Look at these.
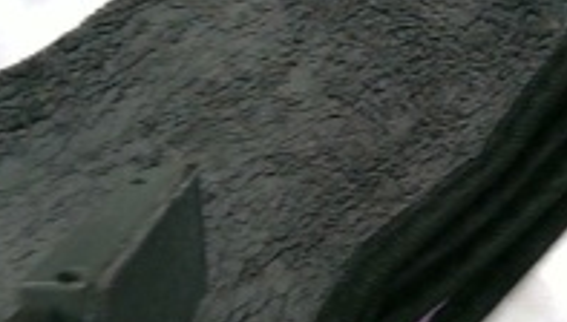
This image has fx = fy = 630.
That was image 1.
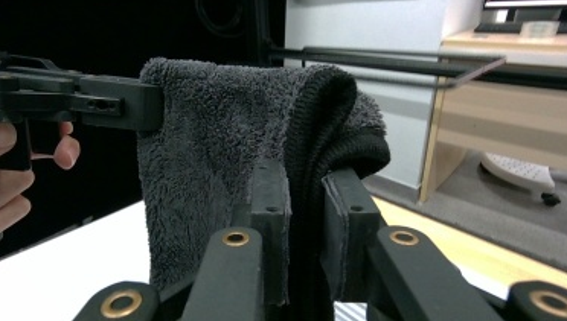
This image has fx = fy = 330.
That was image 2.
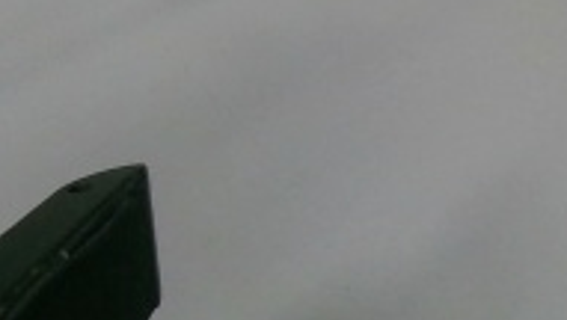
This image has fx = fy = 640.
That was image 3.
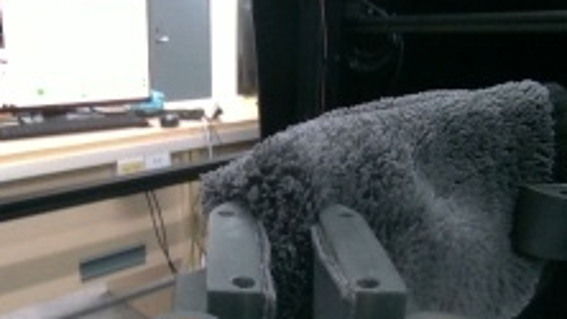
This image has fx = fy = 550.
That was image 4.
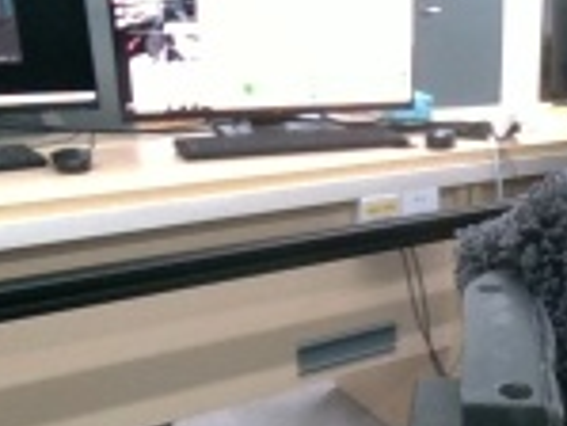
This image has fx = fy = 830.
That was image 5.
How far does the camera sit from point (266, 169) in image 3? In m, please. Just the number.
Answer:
0.160
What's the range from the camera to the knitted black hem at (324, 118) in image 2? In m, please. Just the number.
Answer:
0.103
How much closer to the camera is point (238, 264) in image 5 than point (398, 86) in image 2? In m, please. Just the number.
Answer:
0.373
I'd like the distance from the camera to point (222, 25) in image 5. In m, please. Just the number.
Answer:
1.683
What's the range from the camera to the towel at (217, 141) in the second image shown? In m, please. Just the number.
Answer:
0.150
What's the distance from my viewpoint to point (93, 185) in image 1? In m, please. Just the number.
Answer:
0.169
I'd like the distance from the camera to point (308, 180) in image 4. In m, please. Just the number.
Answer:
0.109
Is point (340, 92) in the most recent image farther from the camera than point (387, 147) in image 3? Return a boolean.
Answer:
true
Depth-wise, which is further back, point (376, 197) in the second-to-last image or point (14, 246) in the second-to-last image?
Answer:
point (14, 246) in the second-to-last image
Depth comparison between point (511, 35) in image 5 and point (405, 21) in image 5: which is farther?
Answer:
point (511, 35) in image 5
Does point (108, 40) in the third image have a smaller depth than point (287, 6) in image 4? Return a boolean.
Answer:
true
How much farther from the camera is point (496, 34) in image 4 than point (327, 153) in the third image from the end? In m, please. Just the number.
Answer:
1.142
